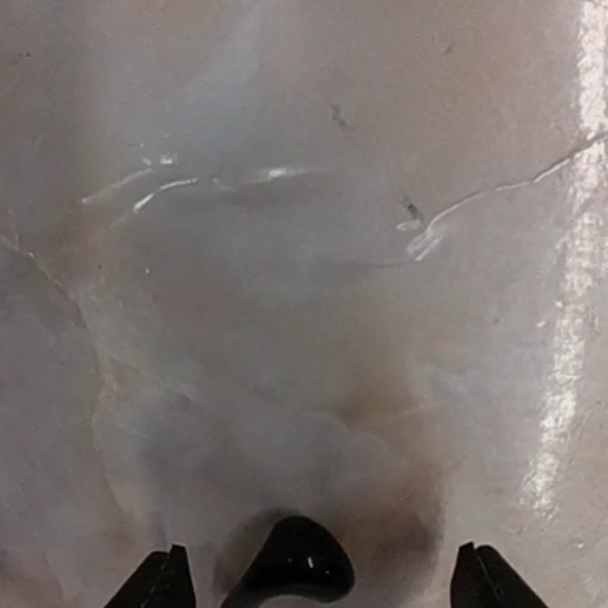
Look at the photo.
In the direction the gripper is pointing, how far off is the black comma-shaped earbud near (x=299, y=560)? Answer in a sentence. The black comma-shaped earbud near (x=299, y=560) lies ahead of the gripper tips, along the gripper axis, by 0.3 inches.
